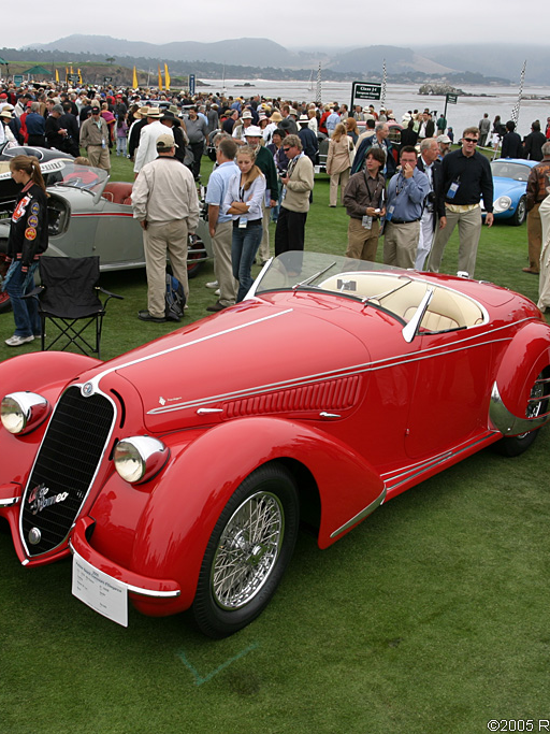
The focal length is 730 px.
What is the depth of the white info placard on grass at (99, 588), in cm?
302.3
